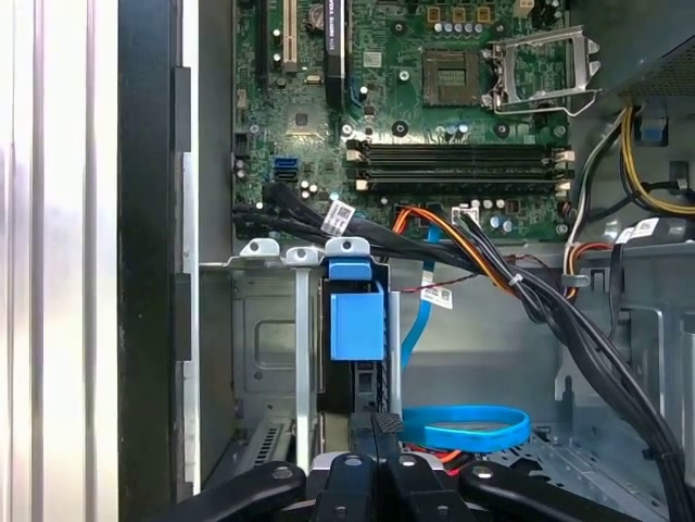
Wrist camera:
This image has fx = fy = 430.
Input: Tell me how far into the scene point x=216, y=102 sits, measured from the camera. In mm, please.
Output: 257 millimeters.
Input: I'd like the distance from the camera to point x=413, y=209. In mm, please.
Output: 281 millimeters.
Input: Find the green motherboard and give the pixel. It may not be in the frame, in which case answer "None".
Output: x=315, y=121
